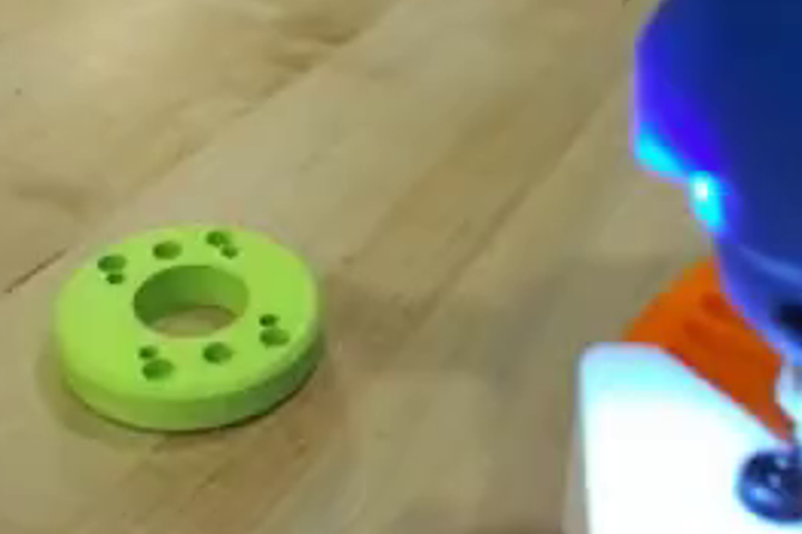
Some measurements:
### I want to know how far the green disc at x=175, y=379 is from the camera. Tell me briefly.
Around 352 millimeters.

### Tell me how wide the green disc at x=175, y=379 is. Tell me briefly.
The green disc at x=175, y=379: about 85 millimeters.

